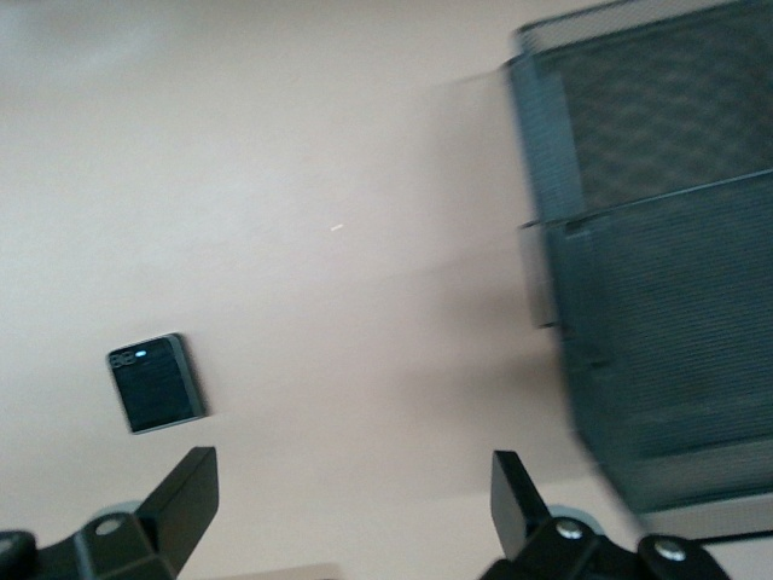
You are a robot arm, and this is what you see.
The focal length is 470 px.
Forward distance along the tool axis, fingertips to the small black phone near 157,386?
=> Around 0.275 metres forward.
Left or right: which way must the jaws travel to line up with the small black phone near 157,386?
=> The answer is left.
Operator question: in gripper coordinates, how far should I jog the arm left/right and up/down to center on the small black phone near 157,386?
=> Go 0.207 metres left and 0.062 metres down.
